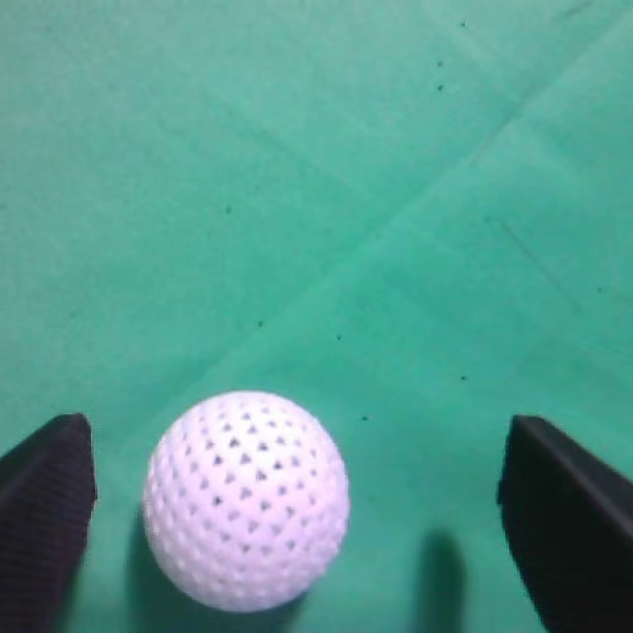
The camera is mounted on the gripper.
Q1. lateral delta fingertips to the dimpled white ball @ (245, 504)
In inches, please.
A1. Left 0.4 in.

